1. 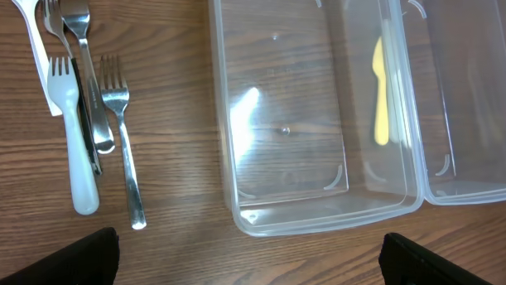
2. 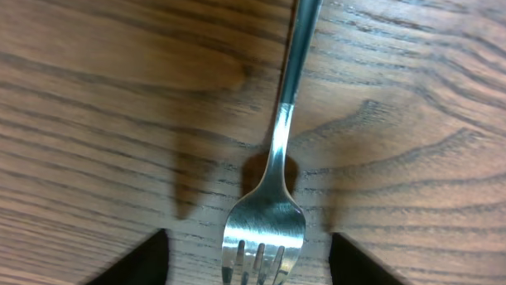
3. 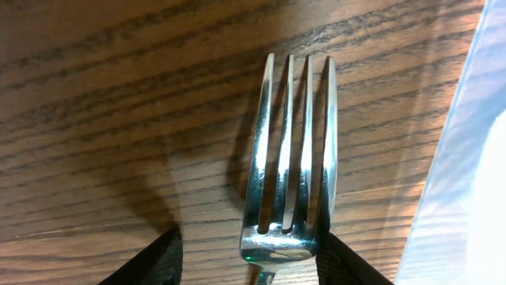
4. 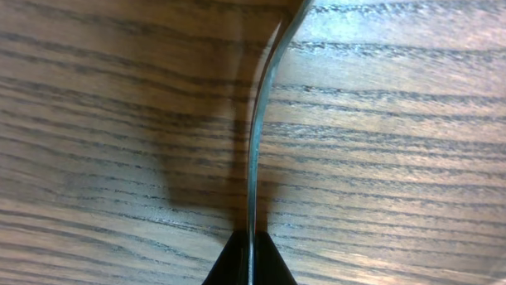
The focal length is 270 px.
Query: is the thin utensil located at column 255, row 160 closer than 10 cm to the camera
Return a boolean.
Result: True
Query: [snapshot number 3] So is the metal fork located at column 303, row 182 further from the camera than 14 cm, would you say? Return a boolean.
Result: False
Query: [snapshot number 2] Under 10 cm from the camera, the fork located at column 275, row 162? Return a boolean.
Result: True
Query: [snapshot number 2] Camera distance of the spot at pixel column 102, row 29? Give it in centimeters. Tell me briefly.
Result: 7 cm from the camera.
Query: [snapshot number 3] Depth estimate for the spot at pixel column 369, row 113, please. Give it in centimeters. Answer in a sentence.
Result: The depth is 8 cm.
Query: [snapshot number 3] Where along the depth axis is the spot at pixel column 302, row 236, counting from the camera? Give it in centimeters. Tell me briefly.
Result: About 8 cm from the camera.
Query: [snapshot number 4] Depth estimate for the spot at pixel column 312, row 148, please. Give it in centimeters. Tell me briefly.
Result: Close to 8 cm.
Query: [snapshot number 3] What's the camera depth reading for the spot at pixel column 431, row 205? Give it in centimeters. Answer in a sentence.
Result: It's 10 cm away.
